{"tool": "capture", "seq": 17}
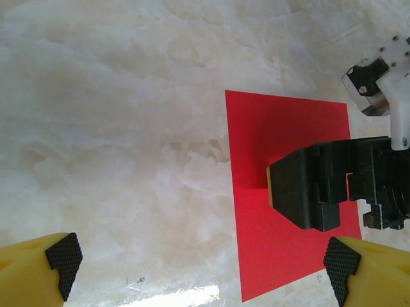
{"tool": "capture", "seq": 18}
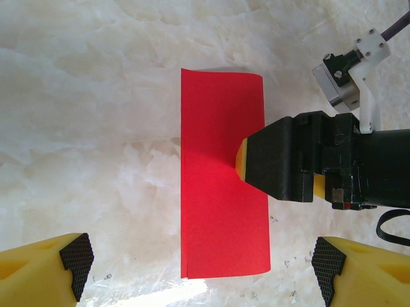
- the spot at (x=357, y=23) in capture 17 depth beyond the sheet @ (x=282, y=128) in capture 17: 9.0cm
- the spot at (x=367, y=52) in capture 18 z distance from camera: 18.3cm
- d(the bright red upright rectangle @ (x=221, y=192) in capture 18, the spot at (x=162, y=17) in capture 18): 17.3cm
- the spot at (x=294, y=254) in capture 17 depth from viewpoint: 25.5cm
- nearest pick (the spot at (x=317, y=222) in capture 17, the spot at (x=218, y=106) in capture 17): the spot at (x=317, y=222) in capture 17
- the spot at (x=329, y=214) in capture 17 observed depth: 17.8cm
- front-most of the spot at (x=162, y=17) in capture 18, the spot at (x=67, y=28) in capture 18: the spot at (x=67, y=28) in capture 18
